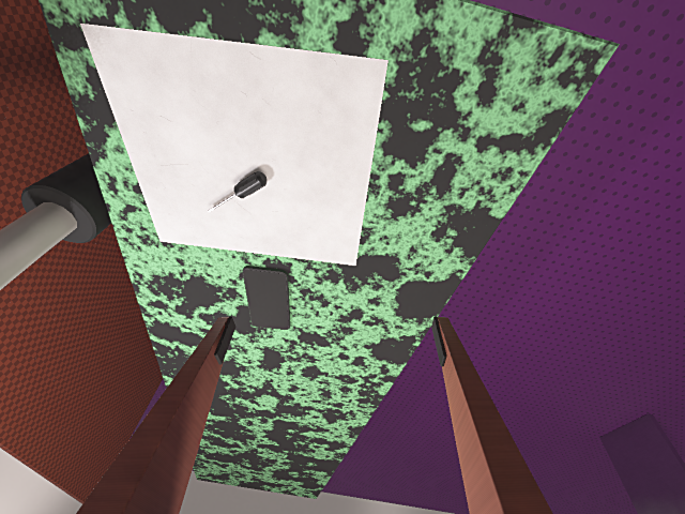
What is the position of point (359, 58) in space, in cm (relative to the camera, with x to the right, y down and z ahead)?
(1.5, -18.1, 28.4)

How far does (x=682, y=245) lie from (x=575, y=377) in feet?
3.21

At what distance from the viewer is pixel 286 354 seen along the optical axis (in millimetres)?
615

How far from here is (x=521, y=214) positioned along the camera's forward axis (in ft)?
3.85

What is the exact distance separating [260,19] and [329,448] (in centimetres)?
100.8

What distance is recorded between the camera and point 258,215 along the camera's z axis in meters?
0.41

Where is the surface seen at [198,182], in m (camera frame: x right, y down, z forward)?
(-0.176, -0.091, 0.381)

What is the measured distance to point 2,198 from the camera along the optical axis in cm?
60.8

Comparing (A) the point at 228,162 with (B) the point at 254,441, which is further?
(B) the point at 254,441

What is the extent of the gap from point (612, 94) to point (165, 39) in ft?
3.79

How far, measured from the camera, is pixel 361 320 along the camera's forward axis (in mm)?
527

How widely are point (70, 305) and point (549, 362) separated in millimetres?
2157

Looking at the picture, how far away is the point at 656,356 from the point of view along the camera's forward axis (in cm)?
163.8

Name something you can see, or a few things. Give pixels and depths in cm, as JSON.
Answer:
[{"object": "screwdriver", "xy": [246, 187], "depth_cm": 35.9}, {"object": "phone", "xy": [268, 297], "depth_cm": 49.6}]

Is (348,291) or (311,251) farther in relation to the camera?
(348,291)

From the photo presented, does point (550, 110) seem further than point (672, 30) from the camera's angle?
No

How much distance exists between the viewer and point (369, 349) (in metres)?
0.58

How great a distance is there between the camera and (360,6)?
261 mm
